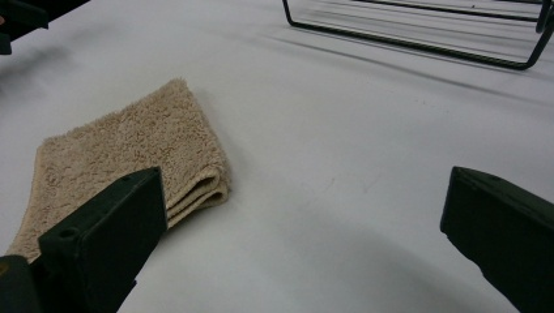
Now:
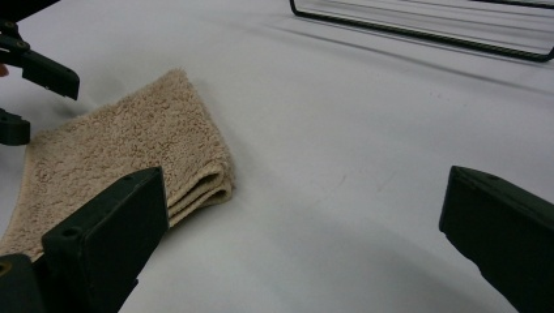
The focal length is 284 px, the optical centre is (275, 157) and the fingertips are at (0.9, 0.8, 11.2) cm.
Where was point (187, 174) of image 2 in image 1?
[186, 178]
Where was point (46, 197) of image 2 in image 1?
[55, 200]
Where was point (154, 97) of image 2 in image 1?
[156, 105]
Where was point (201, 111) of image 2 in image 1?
[200, 118]
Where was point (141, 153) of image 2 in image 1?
[144, 158]
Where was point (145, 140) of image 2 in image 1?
[147, 146]
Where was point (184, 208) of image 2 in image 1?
[183, 209]
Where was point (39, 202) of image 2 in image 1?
[49, 205]
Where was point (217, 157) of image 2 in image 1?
[213, 161]
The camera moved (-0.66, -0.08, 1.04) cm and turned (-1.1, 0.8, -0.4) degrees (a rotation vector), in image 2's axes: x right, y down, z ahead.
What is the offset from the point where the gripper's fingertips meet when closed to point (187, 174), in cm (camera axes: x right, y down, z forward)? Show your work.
Same point in image 1: (186, 178)
Lens distortion: small
Without the rotation = (186, 178) rotated by (1.1, -0.8, 0.4) degrees = (182, 172)
Parallax in x = 182 − 187 = -5 px, too small to triangulate
Estimated depth ≈ 15.2 cm
Right of the camera = (x − centre x) × depth / focal length = (187 − 275) × 15.2 / 284 = -4.7 cm
Down from the camera = (y − centre y) × depth / focal length = (174 − 157) × 15.2 / 284 = 0.9 cm
From the fingertips = (right, down, depth) − fingertips = (-4.7, 0.9, 15.2) − (0.9, 0.8, 11.2) = (-5.6, 0.1, 4.0) cm
Would closing now pinch that exact spot? no
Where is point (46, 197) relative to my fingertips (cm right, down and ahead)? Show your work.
Same point in image 1: (55, 200)
Lens distortion: small
Without the rotation = (55, 200) rotated by (1.1, -0.8, 0.4) degrees = (49, 193)
Parallax in y = 193 − 197 = -4 px, too small to triangulate
Estimated depth ≈ 17.5 cm
Right of the camera ≈ -14.3 cm
Down from the camera ≈ 2.5 cm
From the fingertips = (right, down, depth) − fingertips = (-14.3, 2.5, 17.5) − (0.9, 0.8, 11.2) = (-15.2, 1.7, 6.3) cm
Would closing now pinch that exact spot? no
